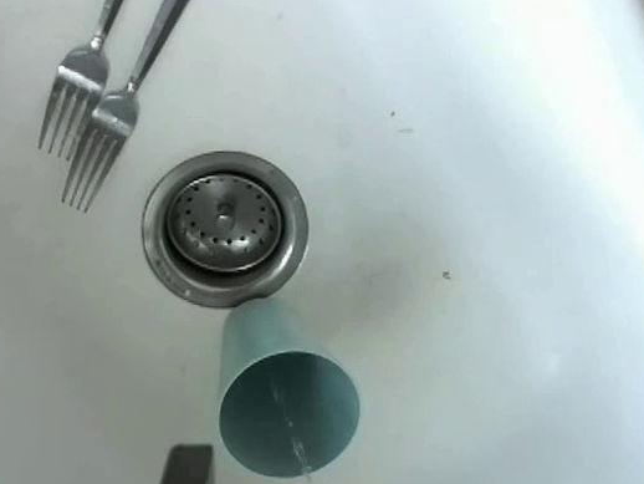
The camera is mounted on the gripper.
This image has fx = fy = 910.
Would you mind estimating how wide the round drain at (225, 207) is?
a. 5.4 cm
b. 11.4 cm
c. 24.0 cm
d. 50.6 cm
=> b
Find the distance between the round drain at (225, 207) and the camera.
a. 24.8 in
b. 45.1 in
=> a
